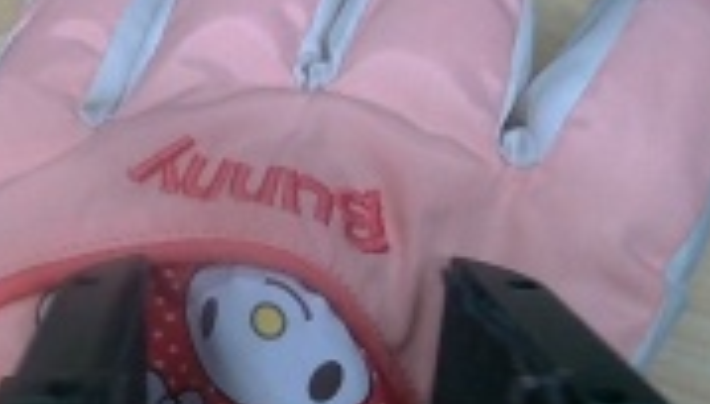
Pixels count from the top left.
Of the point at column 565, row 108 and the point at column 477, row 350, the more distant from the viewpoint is the point at column 565, row 108.
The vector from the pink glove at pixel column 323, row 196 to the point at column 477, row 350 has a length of 2.5 cm.
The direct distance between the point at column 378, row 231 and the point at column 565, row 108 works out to 3.2 cm.
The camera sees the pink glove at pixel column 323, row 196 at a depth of 10.0 cm.
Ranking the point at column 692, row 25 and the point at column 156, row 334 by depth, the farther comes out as the point at column 692, row 25.
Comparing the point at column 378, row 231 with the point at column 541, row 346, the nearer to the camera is the point at column 541, row 346.
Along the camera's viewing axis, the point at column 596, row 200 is 10.9 cm out.
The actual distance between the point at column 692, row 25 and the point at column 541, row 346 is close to 6.9 cm.
